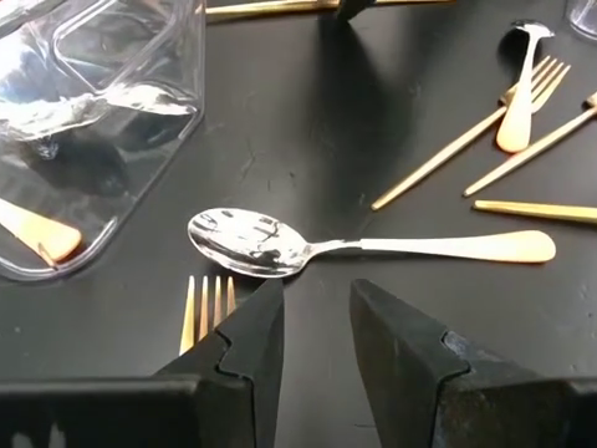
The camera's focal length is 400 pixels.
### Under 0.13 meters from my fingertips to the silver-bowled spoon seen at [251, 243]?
yep

